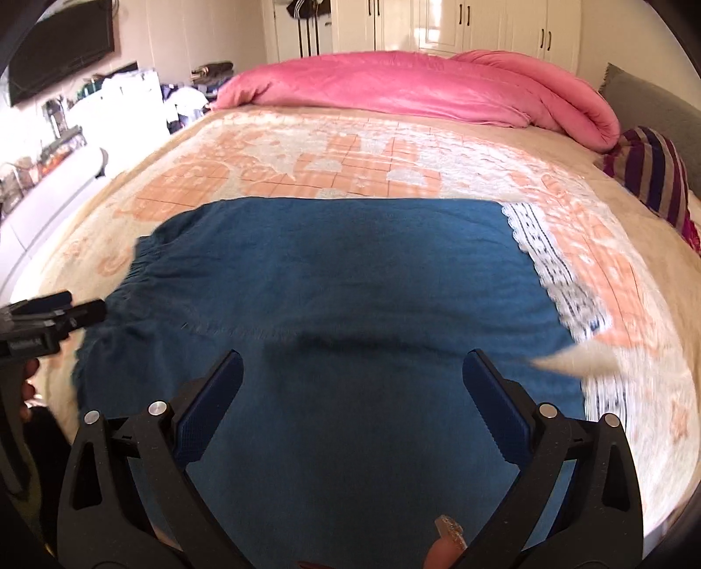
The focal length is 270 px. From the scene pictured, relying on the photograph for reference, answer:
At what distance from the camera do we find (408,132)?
510 mm

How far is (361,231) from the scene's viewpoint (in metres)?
0.264

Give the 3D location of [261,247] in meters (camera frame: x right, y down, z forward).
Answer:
(-0.085, -0.030, 0.246)

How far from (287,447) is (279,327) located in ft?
0.284

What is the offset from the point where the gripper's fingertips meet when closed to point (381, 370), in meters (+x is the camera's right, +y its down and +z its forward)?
(0.019, 0.023, 0.038)

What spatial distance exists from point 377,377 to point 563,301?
8.19 inches

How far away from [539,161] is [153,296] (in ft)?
2.359

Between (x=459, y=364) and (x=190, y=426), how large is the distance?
166mm

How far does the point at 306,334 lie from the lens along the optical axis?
0.187 meters

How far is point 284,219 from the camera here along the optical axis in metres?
0.275

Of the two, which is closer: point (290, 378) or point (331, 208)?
point (290, 378)

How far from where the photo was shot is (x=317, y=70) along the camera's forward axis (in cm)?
65.4

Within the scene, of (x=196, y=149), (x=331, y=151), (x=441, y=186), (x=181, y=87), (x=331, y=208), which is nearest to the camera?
(x=331, y=208)

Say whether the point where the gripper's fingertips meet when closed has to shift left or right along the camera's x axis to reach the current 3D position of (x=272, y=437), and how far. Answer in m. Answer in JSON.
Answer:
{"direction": "left", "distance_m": 0.049}

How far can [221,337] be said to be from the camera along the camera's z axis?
183mm

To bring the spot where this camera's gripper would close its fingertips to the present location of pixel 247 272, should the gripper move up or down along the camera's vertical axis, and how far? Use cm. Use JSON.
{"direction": "up", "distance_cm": 4.3}

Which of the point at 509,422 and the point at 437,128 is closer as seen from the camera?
the point at 509,422

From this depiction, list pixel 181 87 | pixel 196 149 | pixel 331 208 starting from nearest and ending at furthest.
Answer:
pixel 331 208
pixel 196 149
pixel 181 87

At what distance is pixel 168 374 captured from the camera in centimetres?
15.9

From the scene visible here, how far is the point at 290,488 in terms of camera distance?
0.121 meters

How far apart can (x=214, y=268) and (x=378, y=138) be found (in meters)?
0.405

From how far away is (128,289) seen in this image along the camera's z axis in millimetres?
208

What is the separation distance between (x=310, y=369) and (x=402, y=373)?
0.198 ft

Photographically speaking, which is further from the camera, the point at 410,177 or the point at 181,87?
the point at 181,87

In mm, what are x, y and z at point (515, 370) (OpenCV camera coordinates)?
(121, 67, 163)

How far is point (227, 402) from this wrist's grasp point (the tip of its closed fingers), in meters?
0.065

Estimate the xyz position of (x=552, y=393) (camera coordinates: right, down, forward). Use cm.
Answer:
(14.9, 8.5, 14.4)
